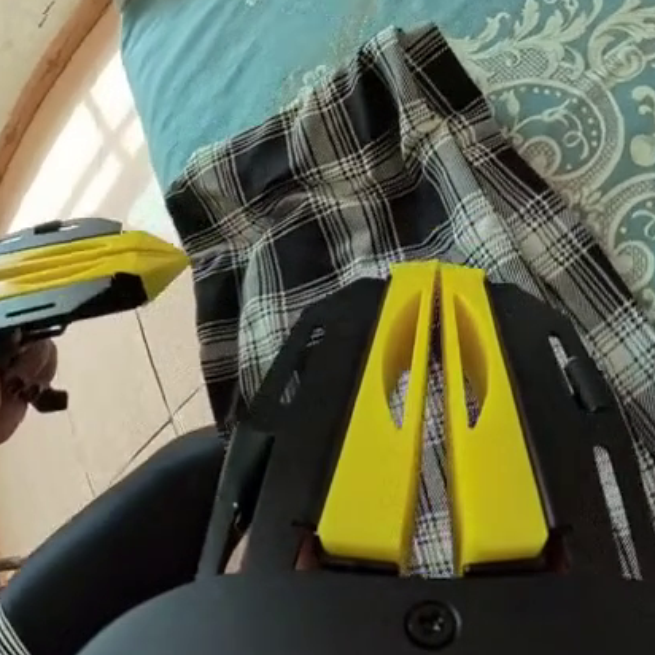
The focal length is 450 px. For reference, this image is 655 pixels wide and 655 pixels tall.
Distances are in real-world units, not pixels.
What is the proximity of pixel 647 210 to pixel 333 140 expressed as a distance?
0.188 meters

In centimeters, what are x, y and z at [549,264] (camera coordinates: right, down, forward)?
(11.2, -3.1, 20.7)

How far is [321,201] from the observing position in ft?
0.878

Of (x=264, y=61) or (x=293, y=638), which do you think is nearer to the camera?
(x=293, y=638)

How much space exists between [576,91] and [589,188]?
6.5 cm

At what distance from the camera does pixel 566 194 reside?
0.704 ft

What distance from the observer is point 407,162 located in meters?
0.234

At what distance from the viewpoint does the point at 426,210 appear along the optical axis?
0.767ft

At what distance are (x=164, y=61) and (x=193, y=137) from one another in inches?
5.80

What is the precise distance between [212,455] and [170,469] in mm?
38

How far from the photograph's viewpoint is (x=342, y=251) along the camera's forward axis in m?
0.266

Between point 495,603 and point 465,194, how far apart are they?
0.200m

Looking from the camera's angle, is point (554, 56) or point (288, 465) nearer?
point (288, 465)

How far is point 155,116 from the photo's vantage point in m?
0.451

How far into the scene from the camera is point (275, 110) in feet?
1.131

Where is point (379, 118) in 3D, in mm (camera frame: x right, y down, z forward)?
(26, -119, 237)

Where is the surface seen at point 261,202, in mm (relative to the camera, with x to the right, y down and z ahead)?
(-46, -81, 290)

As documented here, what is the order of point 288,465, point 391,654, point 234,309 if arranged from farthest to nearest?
point 234,309 → point 288,465 → point 391,654

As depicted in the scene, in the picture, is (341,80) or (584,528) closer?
(584,528)

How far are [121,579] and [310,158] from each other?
34.7 centimetres

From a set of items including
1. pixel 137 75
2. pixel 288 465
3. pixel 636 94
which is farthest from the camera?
pixel 137 75

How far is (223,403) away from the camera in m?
0.302

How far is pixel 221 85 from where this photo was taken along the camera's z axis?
1.279 ft
